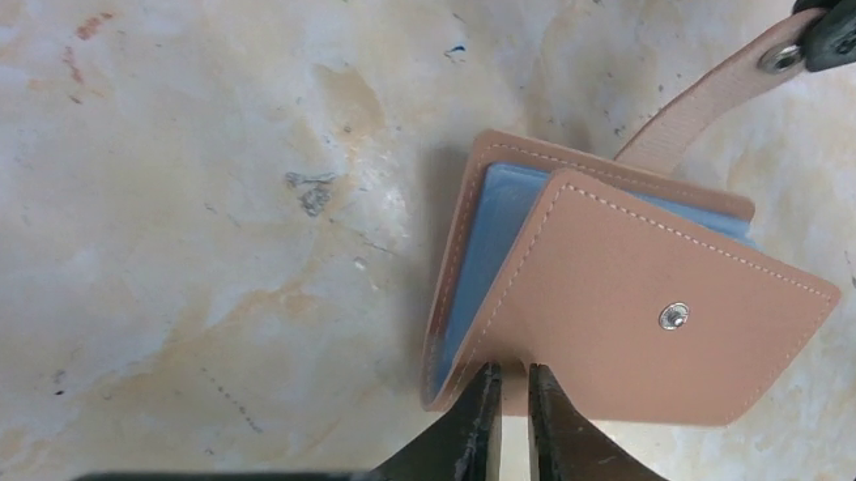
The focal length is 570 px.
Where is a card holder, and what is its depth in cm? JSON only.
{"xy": [609, 282], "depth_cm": 14.4}
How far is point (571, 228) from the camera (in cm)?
13.4
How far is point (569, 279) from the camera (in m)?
0.141
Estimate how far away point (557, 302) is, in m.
0.143
